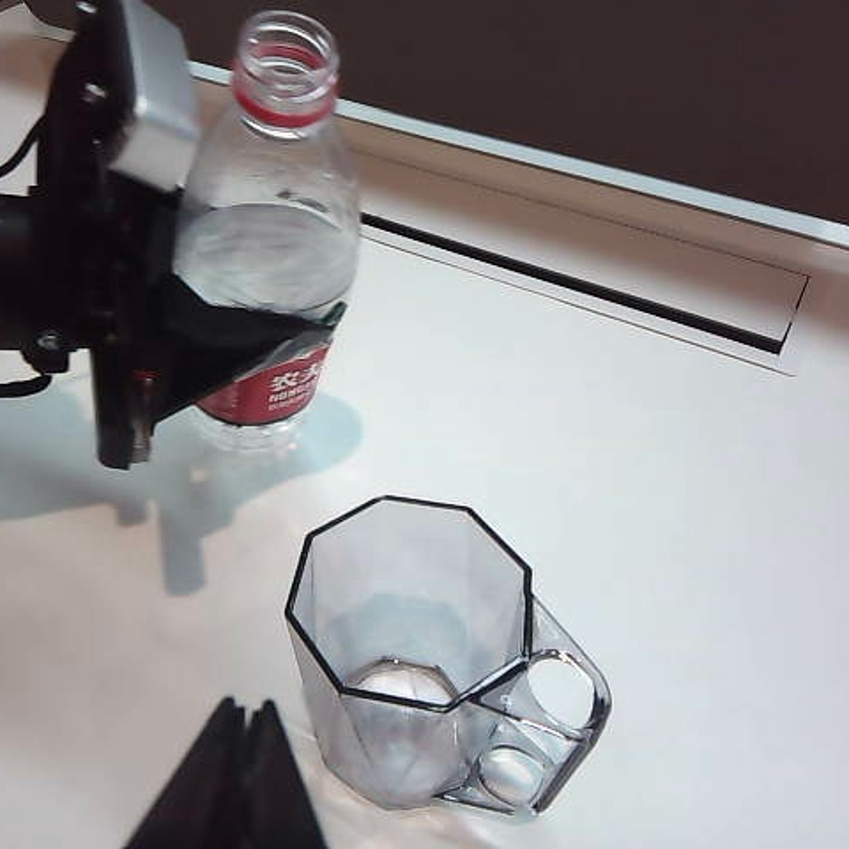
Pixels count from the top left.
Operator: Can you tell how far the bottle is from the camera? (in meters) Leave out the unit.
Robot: 0.280
